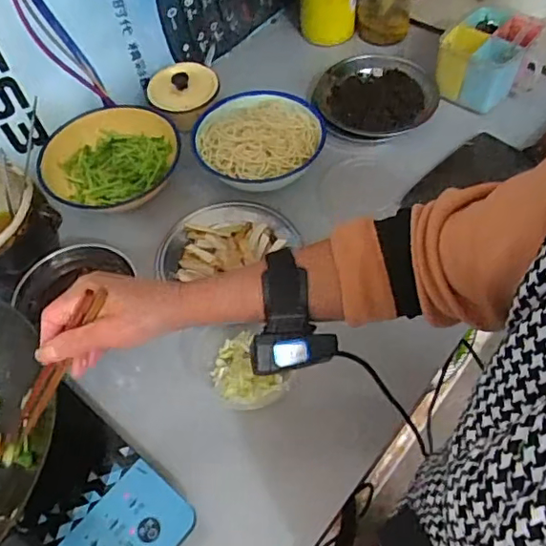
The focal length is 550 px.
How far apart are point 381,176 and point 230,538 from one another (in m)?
0.52

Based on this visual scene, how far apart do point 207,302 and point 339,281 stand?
4.25 inches

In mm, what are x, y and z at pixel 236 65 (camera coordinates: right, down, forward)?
(-66, -375, 985)

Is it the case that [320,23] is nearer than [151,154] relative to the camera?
No

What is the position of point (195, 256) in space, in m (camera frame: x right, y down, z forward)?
(-0.099, -0.022, 0.699)

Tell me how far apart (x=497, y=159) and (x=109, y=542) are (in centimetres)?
66.9

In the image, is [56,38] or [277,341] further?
[56,38]

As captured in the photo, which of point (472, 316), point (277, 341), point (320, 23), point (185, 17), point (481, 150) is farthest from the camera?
point (320, 23)

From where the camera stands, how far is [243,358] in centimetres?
61.8

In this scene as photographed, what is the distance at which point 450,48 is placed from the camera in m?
0.82

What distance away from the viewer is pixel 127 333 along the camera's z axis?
0.42 meters

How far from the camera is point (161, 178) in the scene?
2.442 feet

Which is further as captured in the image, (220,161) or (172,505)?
(220,161)

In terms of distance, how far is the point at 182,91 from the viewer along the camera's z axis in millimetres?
826

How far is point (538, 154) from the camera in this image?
0.77m

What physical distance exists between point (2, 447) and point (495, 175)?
690 mm

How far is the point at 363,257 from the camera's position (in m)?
0.45

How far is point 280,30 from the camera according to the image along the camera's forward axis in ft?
3.32

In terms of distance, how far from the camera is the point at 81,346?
421 mm

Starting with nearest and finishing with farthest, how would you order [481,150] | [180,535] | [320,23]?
[180,535] < [481,150] < [320,23]

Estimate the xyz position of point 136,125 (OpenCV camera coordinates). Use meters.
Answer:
(-0.198, -0.215, 0.793)

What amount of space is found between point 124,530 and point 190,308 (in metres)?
0.23

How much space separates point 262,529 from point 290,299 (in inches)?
10.62
